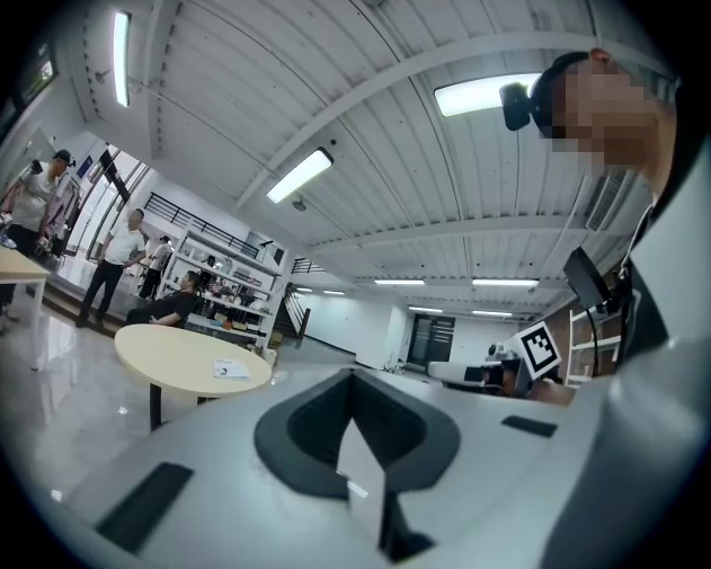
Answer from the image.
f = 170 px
[request] Work out how far the book at x=232, y=367 is from the camera's viewpoint. I need it in feet.
[reply] The depth is 2.6ft.
[request] Estimate how far from the lens the spot at pixel x=284, y=231 is. I need it in feet.
[reply] I'd say 11.7ft.
[request] What's the distance to the spot at pixel x=394, y=210 from the camera position? I need it in feet.
[reply] Its depth is about 7.4ft.
[request] how far away is the spot at pixel x=406, y=302 from the camera in this shot
I need it in feet.
[reply] That's 19.6ft.
[request] Find the depth of the spot at pixel x=442, y=192. I need it in feet.
[reply] It's 5.7ft away.
[request] In this picture, how far from the camera is the spot at pixel x=419, y=206? I need it in feet.
[reply] 6.8ft, roughly.
[request] Which is the far one, the spot at pixel x=231, y=330 or the spot at pixel x=329, y=246?
[reply] Looks like the spot at pixel x=329, y=246.
